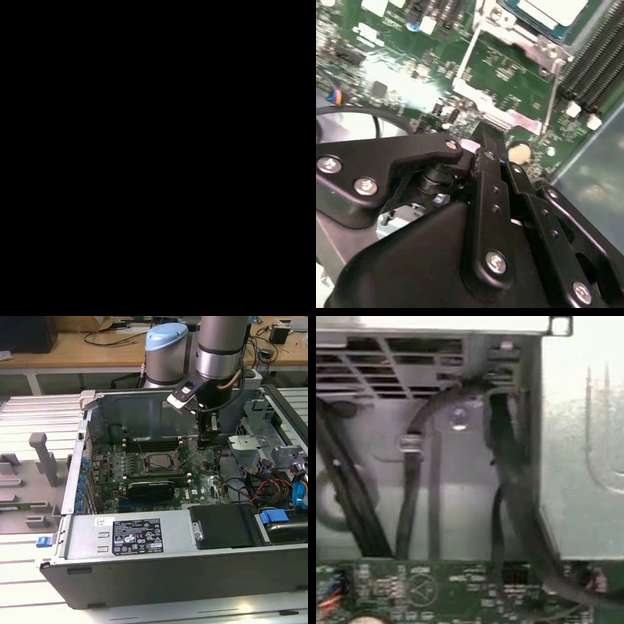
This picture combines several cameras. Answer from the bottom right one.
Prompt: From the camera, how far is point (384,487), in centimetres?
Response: The z-distance from the camera to point (384,487) is 22.5 cm.

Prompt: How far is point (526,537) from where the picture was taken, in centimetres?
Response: The distance from the camera to point (526,537) is 13.6 cm.

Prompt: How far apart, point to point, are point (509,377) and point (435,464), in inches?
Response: The distance from point (509,377) to point (435,464) is 2.9 in.

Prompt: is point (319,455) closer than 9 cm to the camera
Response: No.

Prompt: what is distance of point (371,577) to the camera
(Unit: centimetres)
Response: The range from the camera to point (371,577) is 20.7 cm.

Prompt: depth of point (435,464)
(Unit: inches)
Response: Point (435,464) lies at roughly 8.8 in from the camera.

